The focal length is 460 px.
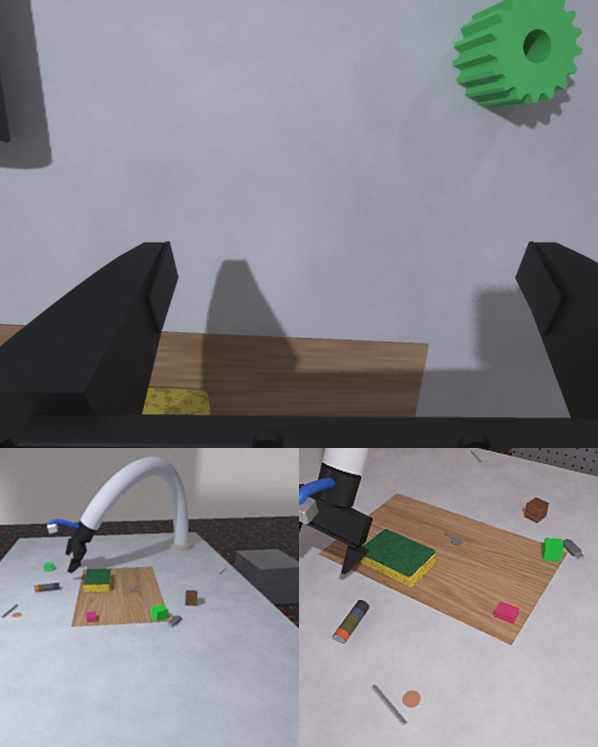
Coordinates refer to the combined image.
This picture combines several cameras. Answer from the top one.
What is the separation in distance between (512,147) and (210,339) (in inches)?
5.41

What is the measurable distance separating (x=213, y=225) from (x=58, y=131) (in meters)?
0.056

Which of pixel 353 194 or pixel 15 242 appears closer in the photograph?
pixel 15 242

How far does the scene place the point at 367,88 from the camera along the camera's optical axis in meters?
0.165

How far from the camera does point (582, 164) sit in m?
0.192

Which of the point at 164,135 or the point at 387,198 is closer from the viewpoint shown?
the point at 164,135

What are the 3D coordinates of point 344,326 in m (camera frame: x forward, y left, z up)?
(0.177, -0.017, -0.039)

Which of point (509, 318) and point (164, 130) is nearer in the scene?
point (164, 130)

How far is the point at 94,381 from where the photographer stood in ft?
0.268

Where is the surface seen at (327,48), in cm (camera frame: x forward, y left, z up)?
(15.9, -1.0, 6.1)

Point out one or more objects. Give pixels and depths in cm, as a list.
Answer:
- gear [503,58]: 15.2 cm

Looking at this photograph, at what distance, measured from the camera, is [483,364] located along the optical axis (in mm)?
195

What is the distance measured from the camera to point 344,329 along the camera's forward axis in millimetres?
177

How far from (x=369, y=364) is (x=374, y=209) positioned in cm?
6.1

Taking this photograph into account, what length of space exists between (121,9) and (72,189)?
2.27 inches

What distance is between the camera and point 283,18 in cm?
15.4

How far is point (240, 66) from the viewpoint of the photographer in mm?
153

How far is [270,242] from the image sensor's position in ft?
0.540
